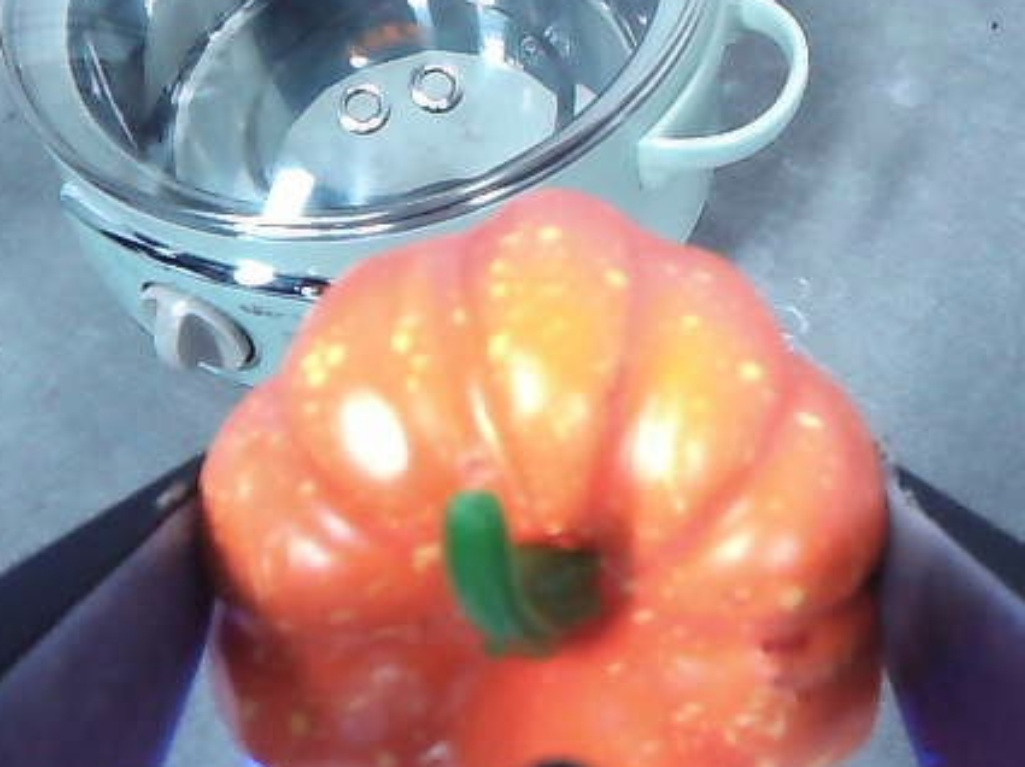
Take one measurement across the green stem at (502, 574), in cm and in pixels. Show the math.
Real span ≈ 1.4 cm
Endpoints: (447, 574), (599, 574)
Span in the image = 599 − 447 = 152 px
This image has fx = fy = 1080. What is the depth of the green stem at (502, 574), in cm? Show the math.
Depth = focal length × real span ÷ span in the image = 1080 × 1.4 ÷ 152 = 9.9 cm
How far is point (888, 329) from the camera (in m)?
0.429
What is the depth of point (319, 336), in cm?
10.6
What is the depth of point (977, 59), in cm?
49.7
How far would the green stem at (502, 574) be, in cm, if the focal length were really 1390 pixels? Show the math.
Depth = focal length × real span ÷ span in the image = 1390 × 1.4 ÷ 152 = 12.8 cm
